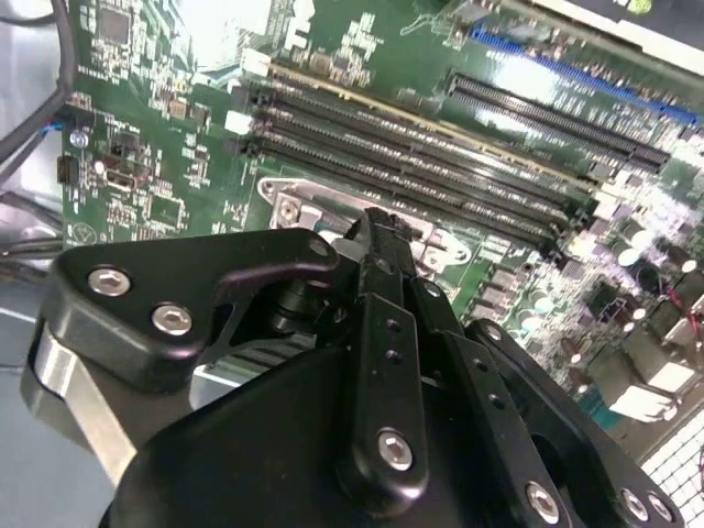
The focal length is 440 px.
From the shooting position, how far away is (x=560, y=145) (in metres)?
0.175

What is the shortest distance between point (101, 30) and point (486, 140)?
0.160 meters

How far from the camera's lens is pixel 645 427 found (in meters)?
0.211

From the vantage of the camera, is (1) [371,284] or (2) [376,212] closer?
(1) [371,284]

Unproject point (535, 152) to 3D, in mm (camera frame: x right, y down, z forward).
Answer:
(76, -45, 178)

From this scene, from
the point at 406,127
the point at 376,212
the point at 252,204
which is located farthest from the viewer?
the point at 252,204

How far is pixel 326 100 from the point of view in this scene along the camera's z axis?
0.568 feet

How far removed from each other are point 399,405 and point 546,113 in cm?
13.6

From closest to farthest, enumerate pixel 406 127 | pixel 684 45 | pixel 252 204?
pixel 684 45 < pixel 406 127 < pixel 252 204

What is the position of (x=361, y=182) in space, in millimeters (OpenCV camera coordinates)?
(5, -35, 189)

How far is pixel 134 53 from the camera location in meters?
0.175

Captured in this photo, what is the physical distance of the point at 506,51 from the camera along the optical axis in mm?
158

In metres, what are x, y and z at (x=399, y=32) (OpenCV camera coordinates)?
(0.019, -0.086, 0.162)

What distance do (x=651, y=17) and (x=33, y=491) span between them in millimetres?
258

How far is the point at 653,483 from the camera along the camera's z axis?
0.281 ft

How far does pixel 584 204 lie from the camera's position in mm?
181

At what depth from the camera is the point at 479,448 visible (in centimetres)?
7.4

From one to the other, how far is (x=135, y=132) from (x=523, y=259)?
0.184 metres

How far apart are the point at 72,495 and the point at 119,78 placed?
175mm

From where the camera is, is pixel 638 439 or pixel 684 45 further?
pixel 638 439

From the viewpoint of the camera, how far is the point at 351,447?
61 millimetres

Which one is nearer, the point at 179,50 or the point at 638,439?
the point at 179,50

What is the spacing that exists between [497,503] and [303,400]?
0.110 feet
